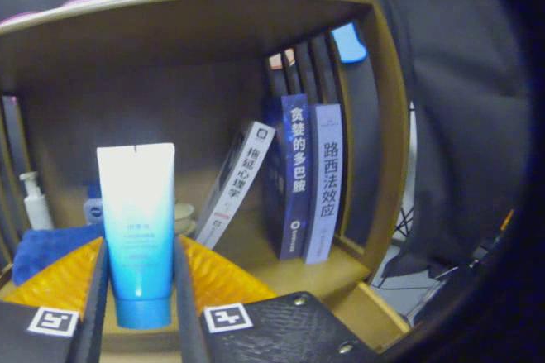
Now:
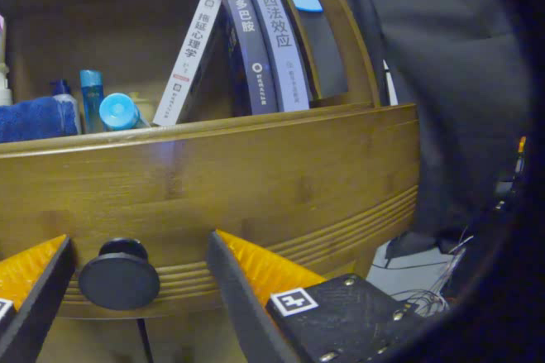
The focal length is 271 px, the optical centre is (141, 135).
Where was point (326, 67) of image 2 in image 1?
[356, 127]
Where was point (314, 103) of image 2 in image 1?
[335, 242]
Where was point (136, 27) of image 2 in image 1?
[168, 109]
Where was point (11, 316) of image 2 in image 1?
on the gripper
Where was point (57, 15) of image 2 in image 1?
[76, 91]
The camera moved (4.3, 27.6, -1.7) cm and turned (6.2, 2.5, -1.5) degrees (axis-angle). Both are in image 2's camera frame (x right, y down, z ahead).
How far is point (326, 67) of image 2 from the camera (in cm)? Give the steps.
Same point in image 1: (356, 127)
Lens distortion: too large to triangulate
Depth: about 61.7 cm
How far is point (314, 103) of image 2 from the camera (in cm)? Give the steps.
Same point in image 1: (335, 242)
Lens distortion: too large to triangulate
Depth: about 31.0 cm
